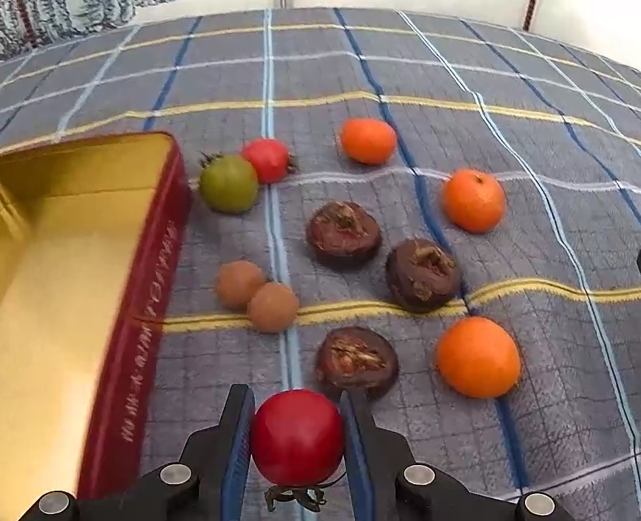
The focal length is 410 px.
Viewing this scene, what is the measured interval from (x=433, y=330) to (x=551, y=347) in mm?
64

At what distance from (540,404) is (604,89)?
554mm

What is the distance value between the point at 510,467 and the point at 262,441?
0.133m

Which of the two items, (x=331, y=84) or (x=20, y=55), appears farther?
(x=20, y=55)

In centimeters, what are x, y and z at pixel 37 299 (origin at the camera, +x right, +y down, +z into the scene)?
(-17.7, 2.1, 20.8)

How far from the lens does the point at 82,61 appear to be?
443 millimetres

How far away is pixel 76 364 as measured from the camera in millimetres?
184

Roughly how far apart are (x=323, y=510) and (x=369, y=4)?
30.76 inches

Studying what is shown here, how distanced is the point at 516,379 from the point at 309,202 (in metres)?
0.164

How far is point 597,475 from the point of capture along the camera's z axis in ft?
0.465

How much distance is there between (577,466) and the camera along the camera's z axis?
5.58 inches

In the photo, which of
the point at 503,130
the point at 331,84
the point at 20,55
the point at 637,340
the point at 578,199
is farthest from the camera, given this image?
the point at 20,55

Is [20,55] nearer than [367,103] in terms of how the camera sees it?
No

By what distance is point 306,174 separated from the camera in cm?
27.7

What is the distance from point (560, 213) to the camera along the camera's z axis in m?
0.268

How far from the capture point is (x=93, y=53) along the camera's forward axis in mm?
460

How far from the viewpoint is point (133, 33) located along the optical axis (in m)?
0.500

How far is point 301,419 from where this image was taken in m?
0.100

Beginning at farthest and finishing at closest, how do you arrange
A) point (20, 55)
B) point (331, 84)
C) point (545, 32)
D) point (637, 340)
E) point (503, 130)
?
point (545, 32), point (20, 55), point (331, 84), point (503, 130), point (637, 340)

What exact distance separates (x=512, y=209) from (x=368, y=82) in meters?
0.196

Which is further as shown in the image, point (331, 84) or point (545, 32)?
point (545, 32)

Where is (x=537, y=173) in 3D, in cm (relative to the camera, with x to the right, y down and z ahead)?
(18.1, -7.5, 29.8)

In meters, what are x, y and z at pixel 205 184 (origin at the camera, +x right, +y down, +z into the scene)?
(-0.067, -0.046, 0.231)
